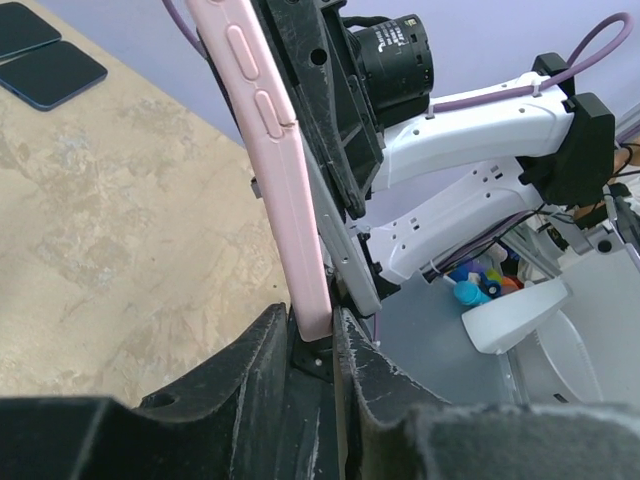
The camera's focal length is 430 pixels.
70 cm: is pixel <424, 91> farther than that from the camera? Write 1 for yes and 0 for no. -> 0
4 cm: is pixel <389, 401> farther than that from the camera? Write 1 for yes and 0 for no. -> 1
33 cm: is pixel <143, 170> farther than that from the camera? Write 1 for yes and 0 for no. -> 1
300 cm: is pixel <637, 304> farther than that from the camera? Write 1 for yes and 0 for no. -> 0
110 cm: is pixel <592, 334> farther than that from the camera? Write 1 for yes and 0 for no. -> 1
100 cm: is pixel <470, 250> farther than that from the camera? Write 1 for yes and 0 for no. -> 0
